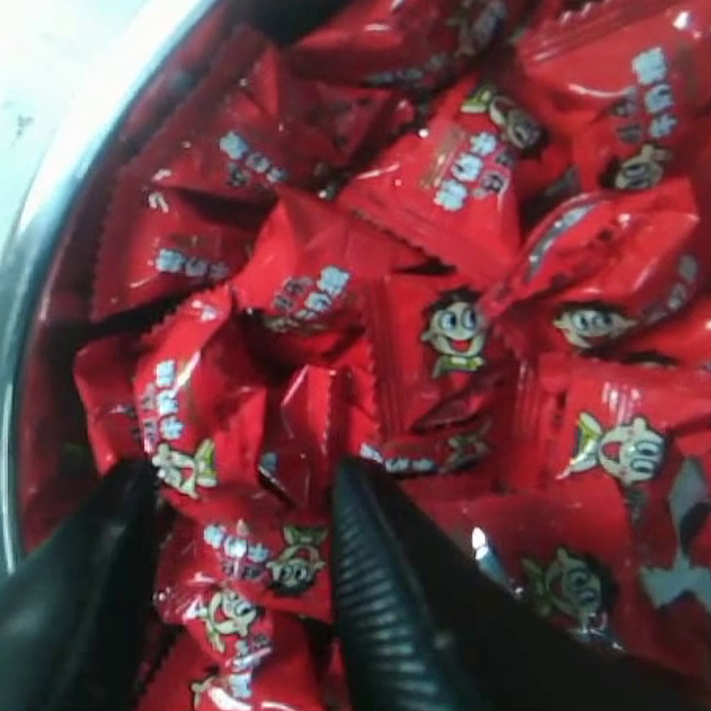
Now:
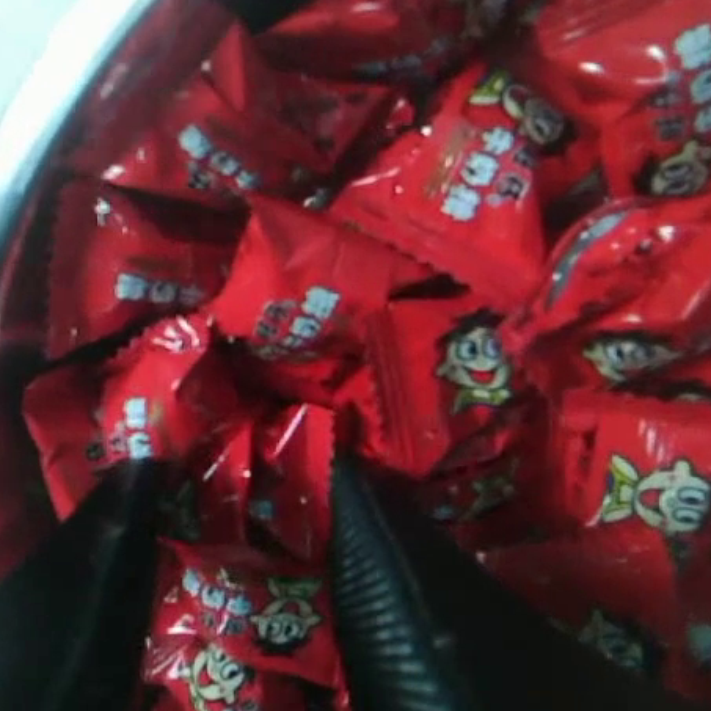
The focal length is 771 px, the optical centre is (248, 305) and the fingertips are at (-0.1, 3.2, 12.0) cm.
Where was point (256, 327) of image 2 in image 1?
[274, 300]
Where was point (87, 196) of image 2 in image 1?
[137, 187]
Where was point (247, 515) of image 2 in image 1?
[258, 468]
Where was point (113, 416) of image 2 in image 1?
[146, 378]
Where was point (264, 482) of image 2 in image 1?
[274, 438]
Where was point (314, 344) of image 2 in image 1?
[324, 317]
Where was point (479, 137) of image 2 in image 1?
[467, 140]
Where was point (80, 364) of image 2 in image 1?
[123, 336]
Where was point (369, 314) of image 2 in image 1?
[368, 287]
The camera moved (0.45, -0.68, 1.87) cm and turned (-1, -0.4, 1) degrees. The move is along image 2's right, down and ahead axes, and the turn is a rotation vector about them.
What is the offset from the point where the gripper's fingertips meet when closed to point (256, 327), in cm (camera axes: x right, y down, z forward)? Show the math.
In image 1: (274, 300)
Lens distortion: small
Corrected for the turn = (274, 300) rotated by (1, 0.4, -1) degrees = (279, 286)
Disparity in y = 286 - 327 = -41 px
Pixels from centre = 286 - 305 = -19 px
Depth = (focal length × move down - pixels from centre × move ahead) / disparity = (771 × (-0.68) - (-19) × 1.87) / (-41) = (-524.28 - (-35.53)) / (-41) = -488.75 / (-41) = 11.9 cm
Right of the camera = (x - centre x) × depth / focal length = (256 - 248) × 11.9 / 771 = 0.1 cm
Down from the camera = (y - centre y) × depth / focal length = (327 - 305) × 11.9 / 771 = 0.3 cm
Offset = (right, down, depth) - fingertips = (0.1, 0.3, 11.9) - (-0.1, 3.2, 12.0) = (0.2, -2.9, -0.1) cm
If I closed now, would that point be between the fingertips? no
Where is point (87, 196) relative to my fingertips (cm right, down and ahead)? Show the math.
In image 1: (137, 187)
Lens distortion: small
Corrected for the turn = (137, 187) rotated by (1, 0.4, -1) degrees = (140, 175)
Disparity in x = 140 - 87 = 53 px
Pixels from centre = 140 - 248 = -108 px
Depth = (focal length × move right - pixels from centre × move ahead) / disparity = (771 × 0.45 - (-108) × 1.87) / 53 = (346.95 - (-201.96)) / 53 = 548.91 / 53 = 10.4 cm
Right of the camera = (x - centre x) × depth / focal length = (87 - 248) × 10.4 / 771 = -2.2 cm
Down from the camera = (y - centre y) × depth / focal length = (196 - 305) × 10.4 / 771 = -1.5 cm
Offset = (right, down, depth) - fingertips = (-2.2, -1.5, 10.4) - (-0.1, 3.2, 12.0) = (-2.1, -4.7, -1.6) cm
If I closed now, would that point be between the fingertips? no
